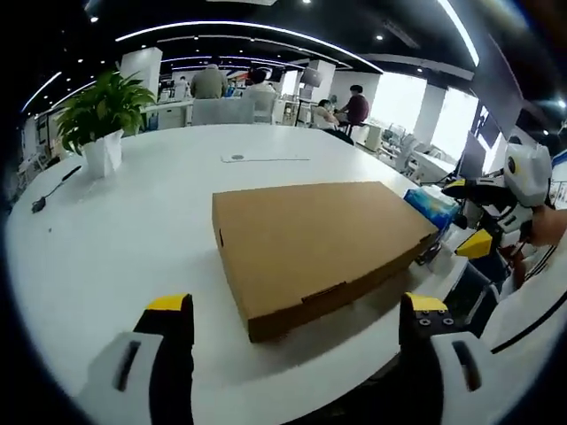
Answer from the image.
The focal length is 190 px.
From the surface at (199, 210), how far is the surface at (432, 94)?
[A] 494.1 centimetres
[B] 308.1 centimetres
A

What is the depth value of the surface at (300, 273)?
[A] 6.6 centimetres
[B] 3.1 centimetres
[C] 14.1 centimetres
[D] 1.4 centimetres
C

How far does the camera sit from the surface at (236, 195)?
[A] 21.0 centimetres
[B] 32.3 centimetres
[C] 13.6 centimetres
A

